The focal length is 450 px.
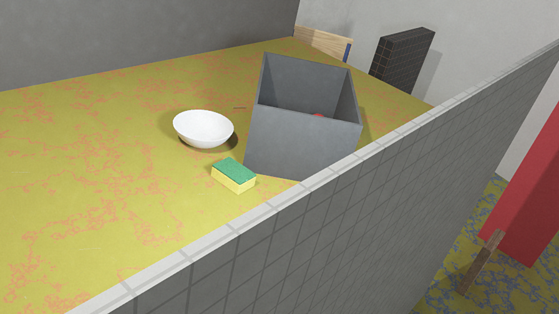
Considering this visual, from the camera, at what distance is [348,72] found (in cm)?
152.1

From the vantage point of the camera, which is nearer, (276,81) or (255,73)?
(276,81)

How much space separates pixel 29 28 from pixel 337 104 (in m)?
1.017

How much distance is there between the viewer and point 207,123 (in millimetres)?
1450

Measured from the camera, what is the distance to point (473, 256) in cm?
268.6

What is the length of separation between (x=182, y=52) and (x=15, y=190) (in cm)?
98.6

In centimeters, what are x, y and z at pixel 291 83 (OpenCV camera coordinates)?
(4.3, -25.9, 158.0)

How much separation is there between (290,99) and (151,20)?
1.986ft

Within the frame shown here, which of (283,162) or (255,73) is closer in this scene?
(283,162)

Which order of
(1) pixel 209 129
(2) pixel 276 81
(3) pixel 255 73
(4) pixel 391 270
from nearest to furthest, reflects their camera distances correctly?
(4) pixel 391 270, (1) pixel 209 129, (2) pixel 276 81, (3) pixel 255 73

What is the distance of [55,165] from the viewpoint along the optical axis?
117.5cm

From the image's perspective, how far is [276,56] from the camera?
5.014ft

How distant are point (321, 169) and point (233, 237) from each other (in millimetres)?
870

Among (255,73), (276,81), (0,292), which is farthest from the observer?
(255,73)

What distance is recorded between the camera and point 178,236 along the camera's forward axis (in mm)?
1055

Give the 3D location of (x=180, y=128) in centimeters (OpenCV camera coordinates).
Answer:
(-30.5, -8.9, 139.3)

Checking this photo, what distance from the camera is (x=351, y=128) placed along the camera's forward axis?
122.4 centimetres

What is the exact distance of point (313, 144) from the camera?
1256 millimetres

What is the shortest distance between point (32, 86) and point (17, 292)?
84.4cm

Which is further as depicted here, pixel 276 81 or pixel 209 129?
pixel 276 81

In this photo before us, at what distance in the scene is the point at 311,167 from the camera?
1299 millimetres

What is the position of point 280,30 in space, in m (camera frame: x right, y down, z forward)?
(0.005, -0.644, 2.303)

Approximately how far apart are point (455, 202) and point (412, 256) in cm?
25.5
